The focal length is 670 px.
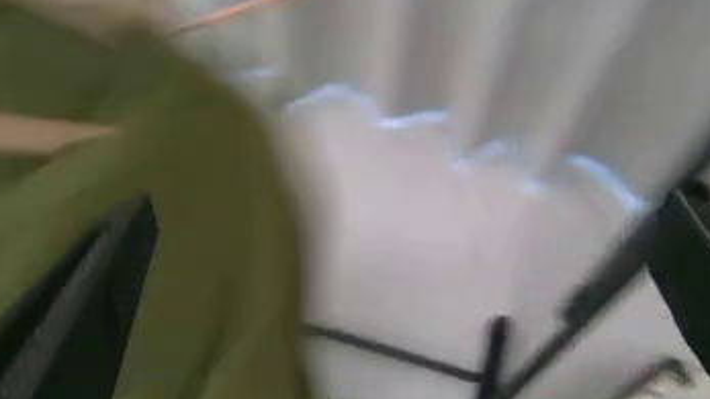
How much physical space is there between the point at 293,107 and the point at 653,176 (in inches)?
30.86

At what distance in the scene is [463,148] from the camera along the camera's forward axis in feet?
4.540

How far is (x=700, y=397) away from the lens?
81.2cm

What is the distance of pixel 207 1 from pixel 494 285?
0.820m

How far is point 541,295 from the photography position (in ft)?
4.211

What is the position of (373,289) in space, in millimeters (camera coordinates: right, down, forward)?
(35, 173, 1265)

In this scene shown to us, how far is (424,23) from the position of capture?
124.6 centimetres

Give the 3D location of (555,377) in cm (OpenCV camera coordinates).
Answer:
(37.0, 32.9, 120.5)

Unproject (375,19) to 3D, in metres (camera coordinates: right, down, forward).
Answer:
(0.039, -0.347, 1.293)

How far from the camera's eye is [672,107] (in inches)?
48.34

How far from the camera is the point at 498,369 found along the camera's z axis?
1.175 m

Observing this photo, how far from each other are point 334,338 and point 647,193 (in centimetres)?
73.6

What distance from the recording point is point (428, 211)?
4.482ft

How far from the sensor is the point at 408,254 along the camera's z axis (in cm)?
131.0

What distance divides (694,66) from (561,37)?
23.5 cm

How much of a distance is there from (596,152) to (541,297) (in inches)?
13.76

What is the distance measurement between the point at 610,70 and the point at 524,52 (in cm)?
15.2

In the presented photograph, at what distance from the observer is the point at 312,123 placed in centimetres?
147.7
